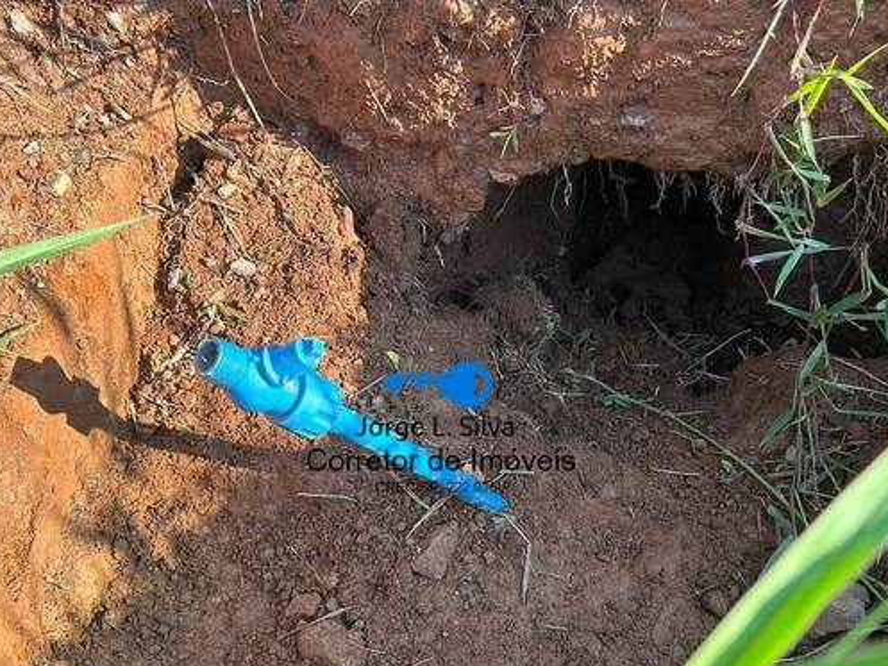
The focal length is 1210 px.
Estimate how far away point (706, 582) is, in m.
0.949
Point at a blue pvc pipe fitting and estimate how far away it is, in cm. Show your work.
Pixel: (320, 409)
Endpoints: (202, 345), (506, 506)
Apparent size = sqrt((506 - 202)^2 + (506 - 345)^2) = 344 px
Real size ≈ 24.4 cm
Distance from the camera = focal length * real size / apparent size = 1210 * 24.4 / 344 = 85.8 cm
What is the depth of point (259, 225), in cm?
102.1
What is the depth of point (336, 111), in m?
1.036
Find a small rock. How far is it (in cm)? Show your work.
Pixel: (333, 649)
Endpoints: (299, 632), (365, 663)
Apparent size = sqrt((365 - 299)^2 + (663 - 632)^2) = 73 px
Real size ≈ 5.4 cm
Distance from the camera = focal length * real size / apparent size = 1210 * 5.4 / 73 = 89.5 cm
